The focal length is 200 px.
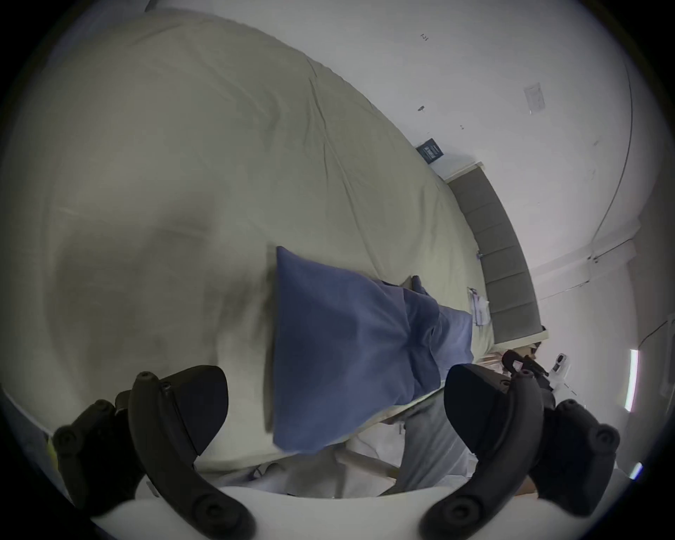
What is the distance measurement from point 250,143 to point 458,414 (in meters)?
0.29

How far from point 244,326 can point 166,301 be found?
62 mm

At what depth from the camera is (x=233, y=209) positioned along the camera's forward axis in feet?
0.52

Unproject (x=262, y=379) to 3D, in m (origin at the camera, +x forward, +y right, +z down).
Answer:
(0.133, -0.058, 0.085)

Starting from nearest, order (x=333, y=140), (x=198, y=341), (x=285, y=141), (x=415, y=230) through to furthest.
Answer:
(x=198, y=341) < (x=285, y=141) < (x=333, y=140) < (x=415, y=230)

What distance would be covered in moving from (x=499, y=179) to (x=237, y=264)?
6.346ft

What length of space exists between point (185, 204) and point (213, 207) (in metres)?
0.03

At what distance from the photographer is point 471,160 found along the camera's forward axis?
110.1cm

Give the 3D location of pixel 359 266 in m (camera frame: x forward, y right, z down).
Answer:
(0.250, 0.027, -0.005)

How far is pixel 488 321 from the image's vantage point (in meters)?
0.80

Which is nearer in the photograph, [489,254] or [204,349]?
[204,349]

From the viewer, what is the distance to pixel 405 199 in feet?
1.50

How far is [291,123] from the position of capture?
0.813ft

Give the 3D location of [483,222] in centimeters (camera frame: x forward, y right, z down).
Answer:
(97.7, 88.4, -29.0)

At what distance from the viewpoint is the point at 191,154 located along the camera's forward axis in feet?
0.45

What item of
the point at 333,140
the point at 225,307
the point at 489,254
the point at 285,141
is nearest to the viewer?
the point at 225,307

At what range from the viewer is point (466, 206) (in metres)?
1.08

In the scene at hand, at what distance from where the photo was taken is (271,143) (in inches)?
8.21

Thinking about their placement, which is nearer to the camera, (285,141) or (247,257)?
(247,257)

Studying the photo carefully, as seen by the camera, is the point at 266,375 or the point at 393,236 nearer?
the point at 266,375

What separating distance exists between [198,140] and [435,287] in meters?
0.50

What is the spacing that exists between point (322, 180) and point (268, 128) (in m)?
0.11

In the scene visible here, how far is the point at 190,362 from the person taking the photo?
10.1 cm
